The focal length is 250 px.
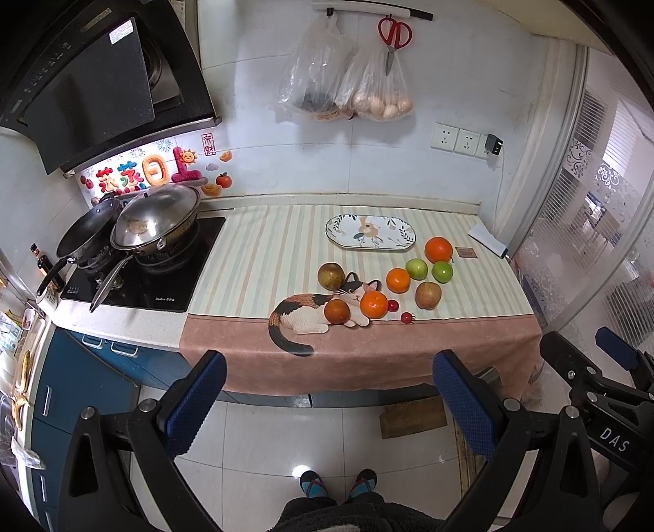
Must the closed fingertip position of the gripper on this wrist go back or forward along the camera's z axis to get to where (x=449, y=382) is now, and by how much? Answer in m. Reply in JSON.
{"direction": "back", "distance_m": 0.035}

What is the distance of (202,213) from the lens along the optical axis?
2.825 feet

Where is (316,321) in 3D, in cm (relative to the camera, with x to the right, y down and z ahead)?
(-2.9, 9.9, 57.2)

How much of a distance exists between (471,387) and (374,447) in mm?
1218

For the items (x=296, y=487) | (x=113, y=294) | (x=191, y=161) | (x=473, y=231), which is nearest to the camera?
(x=113, y=294)

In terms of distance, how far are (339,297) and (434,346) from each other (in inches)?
10.14

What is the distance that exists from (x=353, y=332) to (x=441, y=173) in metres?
0.652

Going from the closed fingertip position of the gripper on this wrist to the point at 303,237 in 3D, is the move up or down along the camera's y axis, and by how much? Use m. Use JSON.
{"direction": "up", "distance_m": 0.158}

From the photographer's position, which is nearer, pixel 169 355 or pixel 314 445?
pixel 169 355

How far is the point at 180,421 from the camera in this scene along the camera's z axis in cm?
7.0

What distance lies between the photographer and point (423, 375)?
2.024 ft

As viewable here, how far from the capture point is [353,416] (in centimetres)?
111.0

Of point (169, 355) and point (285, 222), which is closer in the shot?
point (169, 355)

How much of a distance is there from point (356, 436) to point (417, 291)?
0.866 meters

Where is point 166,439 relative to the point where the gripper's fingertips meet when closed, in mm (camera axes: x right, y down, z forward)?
(-55, 20, -72)

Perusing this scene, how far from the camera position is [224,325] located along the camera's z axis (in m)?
0.555

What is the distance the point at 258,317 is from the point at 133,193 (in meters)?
0.816

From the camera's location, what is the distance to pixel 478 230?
2.658ft

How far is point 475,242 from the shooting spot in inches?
30.83

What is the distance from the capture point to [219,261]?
0.694m

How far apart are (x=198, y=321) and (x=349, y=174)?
0.655 m

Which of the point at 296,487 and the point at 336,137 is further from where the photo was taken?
the point at 296,487

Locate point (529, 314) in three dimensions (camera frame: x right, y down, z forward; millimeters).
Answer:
(610, 111, 581)

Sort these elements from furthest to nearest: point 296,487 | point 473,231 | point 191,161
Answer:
point 296,487 > point 473,231 > point 191,161

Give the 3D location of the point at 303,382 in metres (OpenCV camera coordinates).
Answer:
(-0.063, 0.265, 0.598)

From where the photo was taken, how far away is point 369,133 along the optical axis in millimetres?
690

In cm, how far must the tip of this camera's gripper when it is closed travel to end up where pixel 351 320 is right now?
45.0
